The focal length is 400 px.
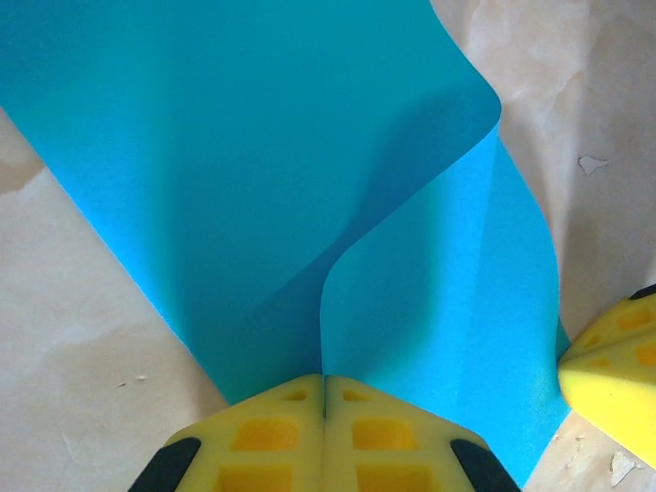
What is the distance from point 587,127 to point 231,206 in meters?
0.126

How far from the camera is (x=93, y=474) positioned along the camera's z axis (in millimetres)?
76

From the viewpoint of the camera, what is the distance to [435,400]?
10.8cm

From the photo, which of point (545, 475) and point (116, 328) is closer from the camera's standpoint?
point (116, 328)

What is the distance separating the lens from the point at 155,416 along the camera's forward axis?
8.0 centimetres

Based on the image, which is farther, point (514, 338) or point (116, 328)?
point (514, 338)

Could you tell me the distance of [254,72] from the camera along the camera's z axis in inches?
3.36

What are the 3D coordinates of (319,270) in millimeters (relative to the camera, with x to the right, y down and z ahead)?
(0, 5, 94)

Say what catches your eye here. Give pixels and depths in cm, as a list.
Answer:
- sheet (410, 308): 10.4 cm

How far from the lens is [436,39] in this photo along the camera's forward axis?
106 mm

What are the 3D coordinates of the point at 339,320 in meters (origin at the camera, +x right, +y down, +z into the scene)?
(0.004, 0.017, 0.096)

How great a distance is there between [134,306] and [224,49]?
0.180ft

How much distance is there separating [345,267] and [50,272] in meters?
0.060

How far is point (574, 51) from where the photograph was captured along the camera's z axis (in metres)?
0.132

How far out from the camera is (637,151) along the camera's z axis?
149 millimetres

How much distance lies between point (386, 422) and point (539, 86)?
113mm

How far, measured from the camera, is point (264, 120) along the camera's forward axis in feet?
0.285

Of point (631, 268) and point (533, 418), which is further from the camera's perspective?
point (631, 268)
